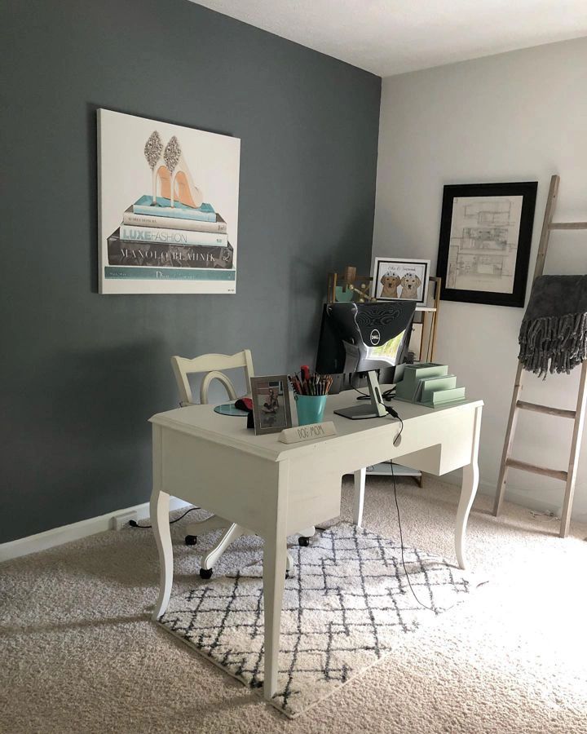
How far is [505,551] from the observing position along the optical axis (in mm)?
3100

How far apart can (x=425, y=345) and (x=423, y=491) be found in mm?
890

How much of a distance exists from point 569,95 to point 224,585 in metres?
2.97

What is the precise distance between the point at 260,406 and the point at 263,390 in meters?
0.05

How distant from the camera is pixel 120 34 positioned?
111 inches

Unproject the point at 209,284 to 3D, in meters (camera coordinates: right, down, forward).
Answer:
(-0.43, -0.42, 3.33)

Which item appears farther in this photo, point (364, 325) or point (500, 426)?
point (500, 426)

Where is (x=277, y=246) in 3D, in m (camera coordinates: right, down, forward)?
(-0.09, -0.68, 3.69)

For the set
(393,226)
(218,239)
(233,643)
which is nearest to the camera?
(233,643)

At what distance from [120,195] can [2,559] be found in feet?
5.40

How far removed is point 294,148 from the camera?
12.1ft

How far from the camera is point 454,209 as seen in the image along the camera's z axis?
12.8 feet

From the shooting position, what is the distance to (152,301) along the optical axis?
124 inches

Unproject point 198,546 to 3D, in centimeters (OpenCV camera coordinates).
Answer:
(-43, 81, 296)

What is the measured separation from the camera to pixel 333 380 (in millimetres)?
2465

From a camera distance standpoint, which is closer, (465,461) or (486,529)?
(465,461)

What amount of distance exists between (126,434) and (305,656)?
4.72 feet

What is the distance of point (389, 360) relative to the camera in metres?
2.46

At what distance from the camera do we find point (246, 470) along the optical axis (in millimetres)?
1993

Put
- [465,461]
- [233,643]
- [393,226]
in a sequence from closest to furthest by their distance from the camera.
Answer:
1. [233,643]
2. [465,461]
3. [393,226]

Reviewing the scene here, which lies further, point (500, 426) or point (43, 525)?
point (500, 426)

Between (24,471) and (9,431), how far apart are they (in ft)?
0.65

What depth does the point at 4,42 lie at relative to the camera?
8.16 ft
